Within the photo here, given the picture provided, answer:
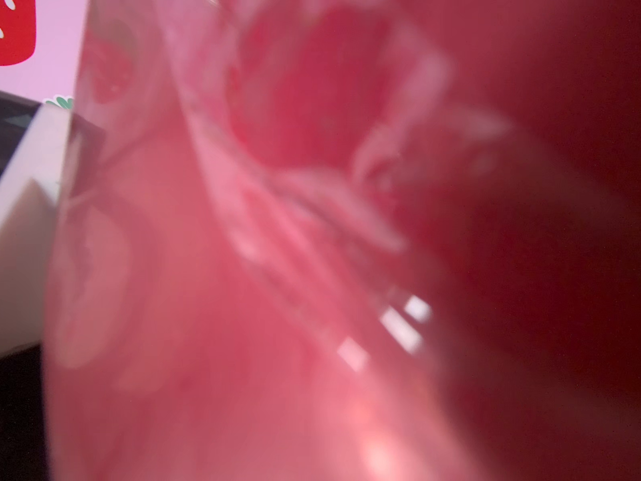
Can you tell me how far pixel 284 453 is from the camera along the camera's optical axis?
4.92 inches

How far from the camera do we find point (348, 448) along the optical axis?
0.127 m

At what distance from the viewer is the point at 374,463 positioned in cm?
5.9

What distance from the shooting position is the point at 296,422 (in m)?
0.130

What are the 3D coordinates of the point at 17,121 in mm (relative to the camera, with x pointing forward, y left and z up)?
(88, 95, 35)

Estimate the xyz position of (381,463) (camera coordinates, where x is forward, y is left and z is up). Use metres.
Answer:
(0.123, -0.028, -0.095)

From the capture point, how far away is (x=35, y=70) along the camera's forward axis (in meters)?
0.436

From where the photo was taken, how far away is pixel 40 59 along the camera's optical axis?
439mm

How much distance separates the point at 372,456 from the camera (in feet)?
0.198

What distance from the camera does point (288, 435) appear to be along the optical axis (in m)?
0.128

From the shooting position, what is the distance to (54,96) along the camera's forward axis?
17.91 inches
